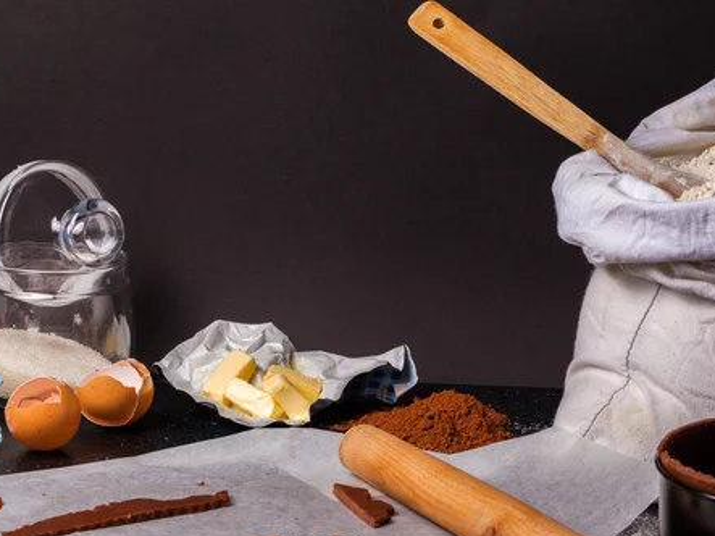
How far are the butter piece located at column 299, row 381 and the butter wrapper foil located at column 283, row 352 from each other, in feet? Use a full sentence.
From the butter piece located at column 299, row 381 to the butter wrapper foil located at column 283, row 352 it is 0.2 feet.
What is the maximum extent of the cocoa powder pile, in feet? Use a full sentence.
Physically, the cocoa powder pile is about 0.4 feet in length.
Determine whether the brown eggshell located at column 42, row 414 is narrower than 0.3 feet.
Yes.
What's your best estimate of how long the butter wrapper foil is, in feet? Use a full sentence.
Along its longest axis, the butter wrapper foil measures 0.6 feet.
how far away is the cocoa powder pile from the camera in this shot
Report lengths in feet. Use a full sentence.
Judging by eye, the cocoa powder pile is 4.7 feet from the camera.
